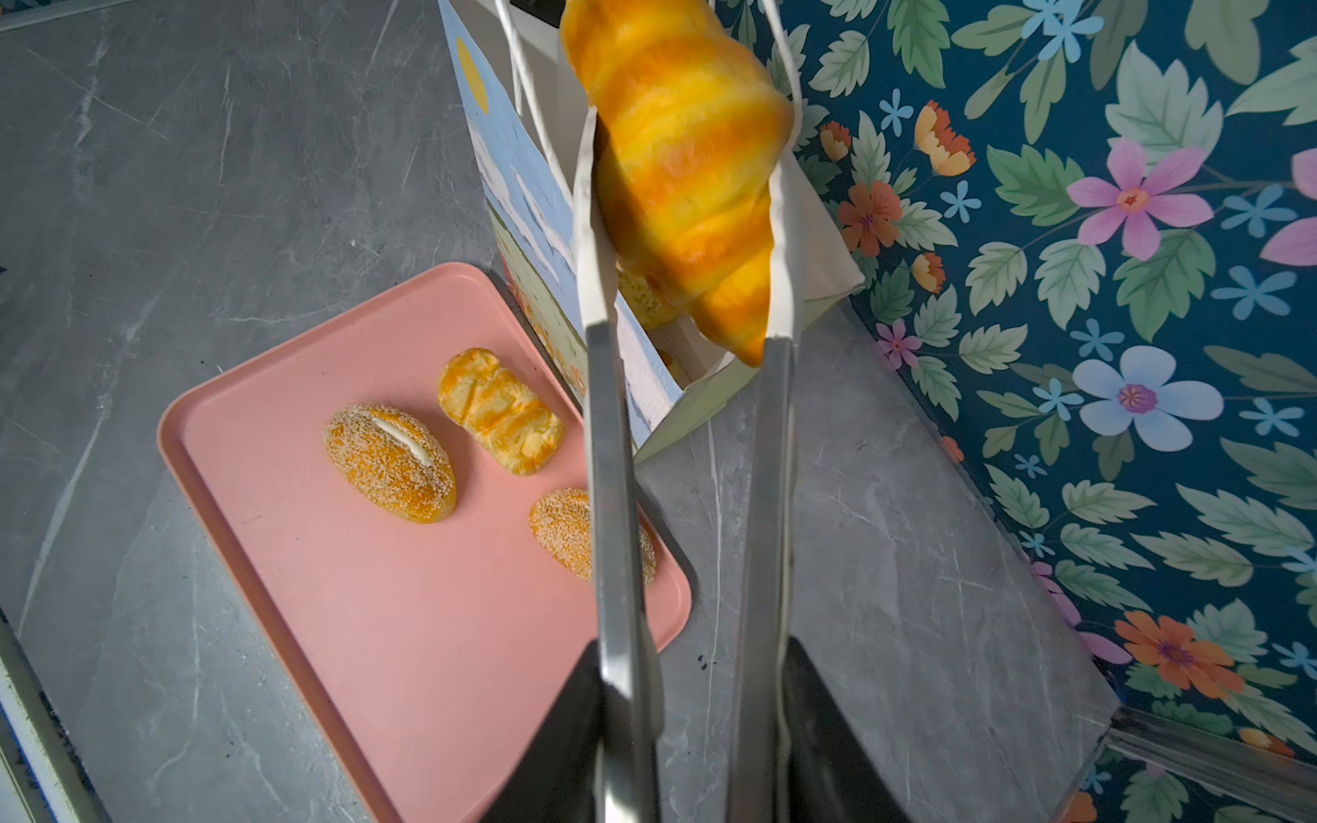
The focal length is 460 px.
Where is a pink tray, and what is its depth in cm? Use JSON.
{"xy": [432, 627], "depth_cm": 37.0}
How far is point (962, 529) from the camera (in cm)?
50.8
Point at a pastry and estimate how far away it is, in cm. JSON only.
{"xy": [386, 452], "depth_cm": 34.6}
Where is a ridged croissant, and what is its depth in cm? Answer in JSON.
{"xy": [683, 95], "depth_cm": 10.5}
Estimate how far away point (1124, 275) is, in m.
0.340
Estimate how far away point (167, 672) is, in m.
0.330
